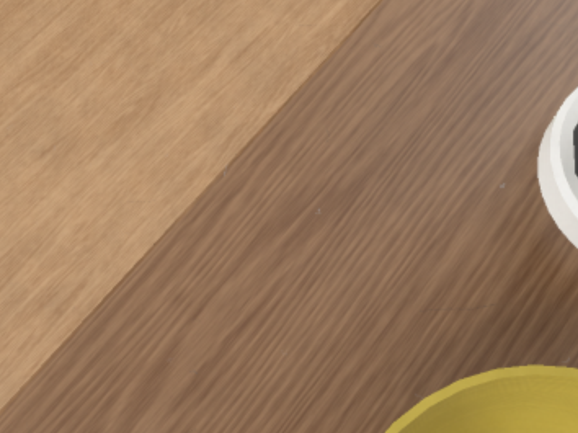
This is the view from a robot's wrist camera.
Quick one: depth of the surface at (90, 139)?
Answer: Depth: 115.8 cm.
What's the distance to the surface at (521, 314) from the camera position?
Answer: 34.2 cm or so.
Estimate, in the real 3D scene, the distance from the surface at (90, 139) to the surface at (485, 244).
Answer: Estimated: 88.2 cm.
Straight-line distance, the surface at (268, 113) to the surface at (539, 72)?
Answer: Straight line: 81.5 cm.
